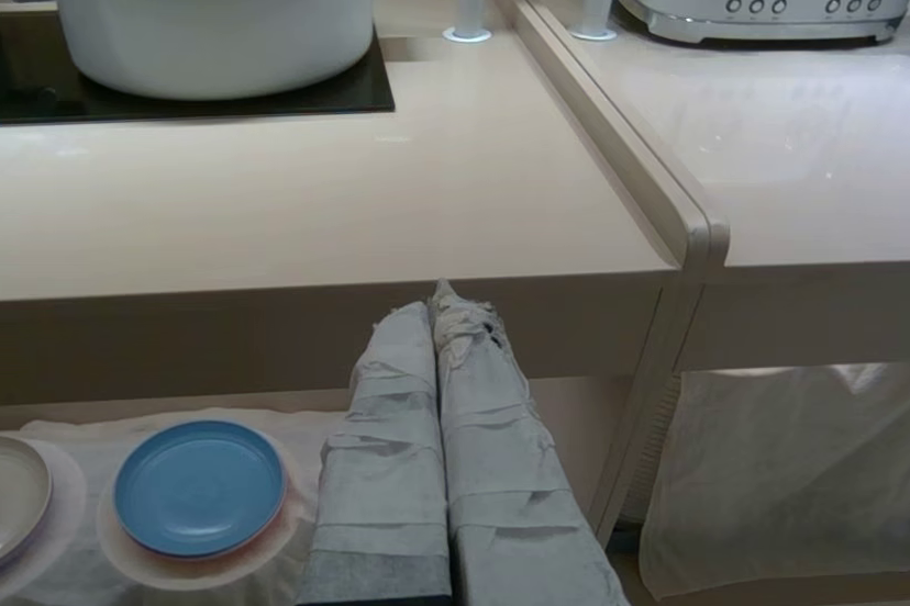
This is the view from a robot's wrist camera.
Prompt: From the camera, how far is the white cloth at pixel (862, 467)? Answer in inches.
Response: approx. 31.8 inches

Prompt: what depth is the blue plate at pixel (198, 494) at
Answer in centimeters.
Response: approx. 84.4 centimeters

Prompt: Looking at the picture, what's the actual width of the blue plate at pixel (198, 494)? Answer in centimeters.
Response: approx. 19.5 centimeters

